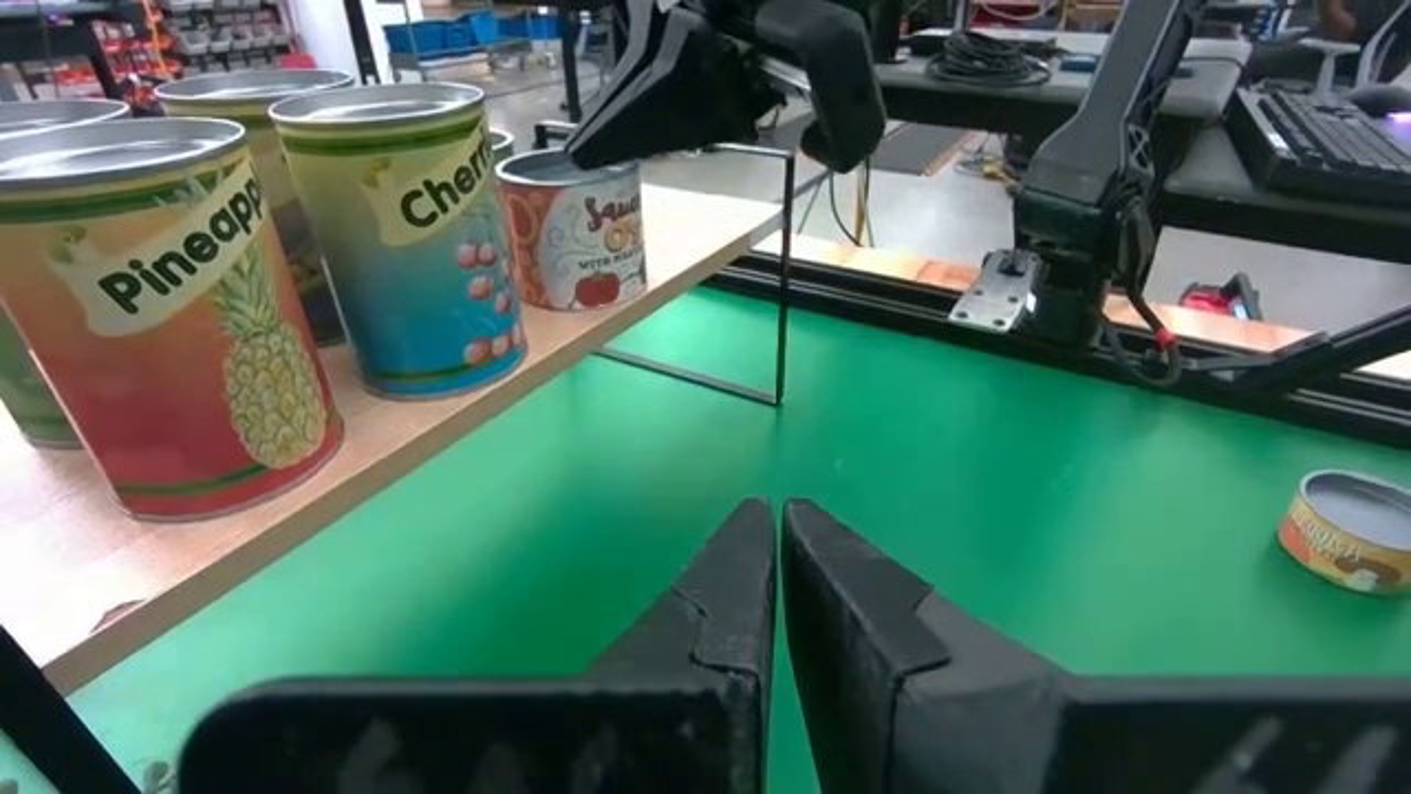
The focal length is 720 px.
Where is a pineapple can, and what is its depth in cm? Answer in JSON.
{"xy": [199, 309], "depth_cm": 18.3}
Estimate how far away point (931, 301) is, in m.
0.646
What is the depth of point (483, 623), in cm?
36.3
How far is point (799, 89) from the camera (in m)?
0.277
